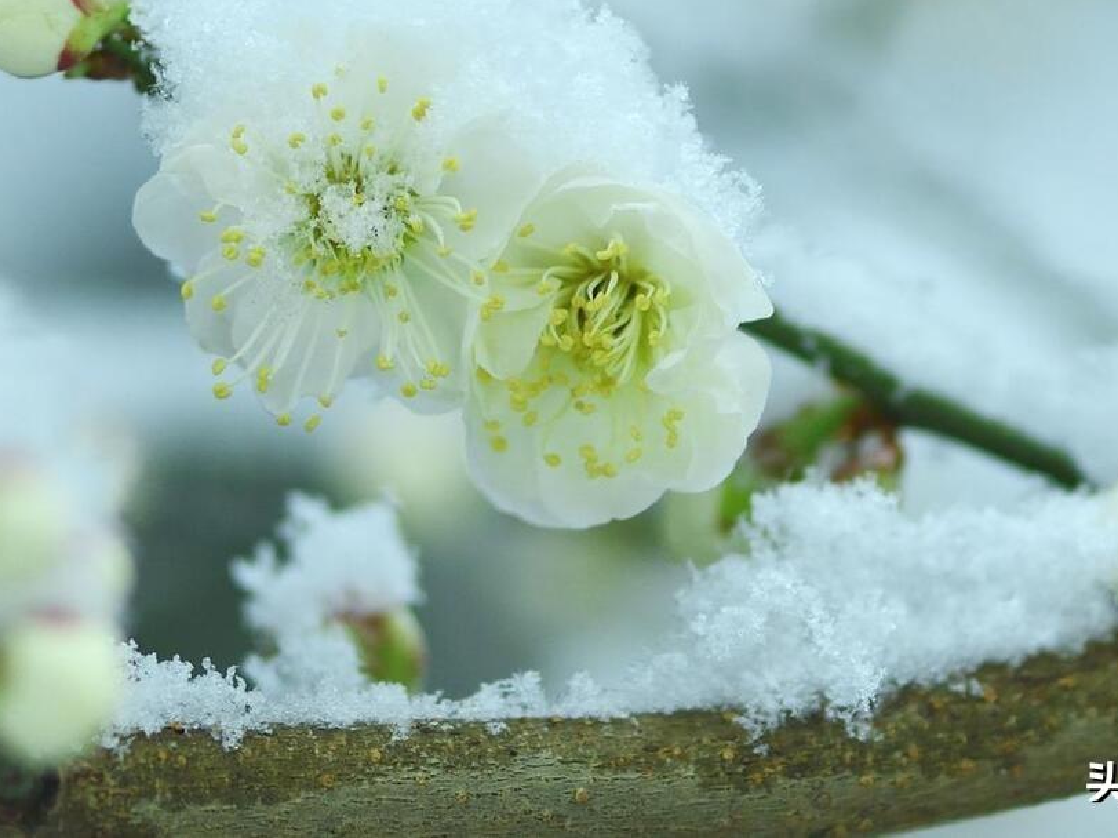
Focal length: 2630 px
Prompt: which one closer to camera, the snow-covered buds at (337,587) or the clump of snow at (455,36)?
Response: clump of snow

Prompt: How wide is the snow-covered buds at (337,587), for grasping purposes? Use inches. Just the number.
Response: 0.6

Prompt: In this picture, how far from the camera is the green twig at (918,403)? Use inches. Just the number.
Response: 8.1

